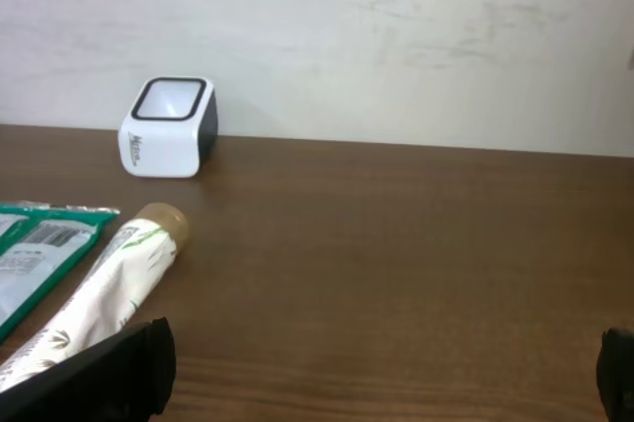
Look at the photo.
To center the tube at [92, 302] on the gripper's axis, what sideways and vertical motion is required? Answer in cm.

left 18.5, down 11.0

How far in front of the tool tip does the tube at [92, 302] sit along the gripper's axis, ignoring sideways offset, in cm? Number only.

15.1

